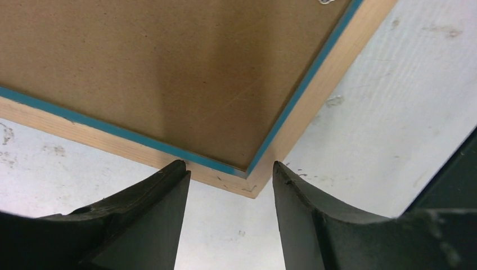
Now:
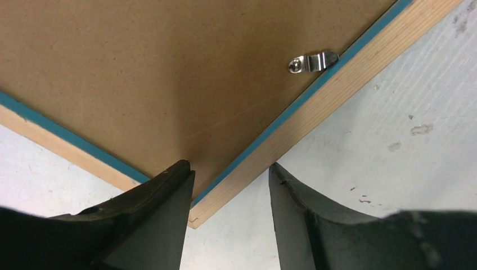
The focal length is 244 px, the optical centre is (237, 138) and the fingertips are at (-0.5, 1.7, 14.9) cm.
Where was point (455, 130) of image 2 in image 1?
[363, 99]
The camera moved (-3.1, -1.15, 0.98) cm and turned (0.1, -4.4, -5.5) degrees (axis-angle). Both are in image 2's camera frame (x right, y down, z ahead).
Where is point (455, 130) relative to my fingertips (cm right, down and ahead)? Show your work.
In image 1: (363, 99)
Lens distortion: small
Corrected for the turn = (363, 99) rotated by (-0.1, 4.4, 5.5) degrees = (391, 111)
Shift in x = 391 - 455 = -64 px
Pixels from centre = 391 - 237 = 154 px
Depth = (focal length × move right - pixels from centre × move ahead) / shift = (244 × (-3.1) - 154 × 0.98) / (-64) = (-756.4 - 150.92) / (-64) = -907.32 / (-64) = 14.2 cm
Right of the camera ≈ 12.9 cm
Down from the camera ≈ -0.5 cm
Offset = (right, down, depth) - fingertips = (12.9, -0.5, 14.2) - (-0.5, 1.7, 14.9) = (13.4, -2.2, -0.7) cm
Between the fingers? no
